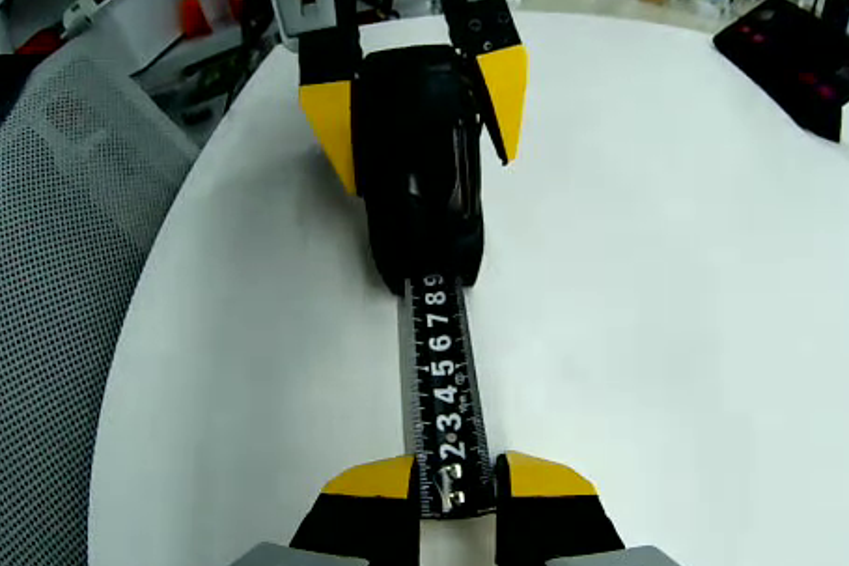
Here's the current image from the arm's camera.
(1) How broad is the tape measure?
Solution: 2.2cm.
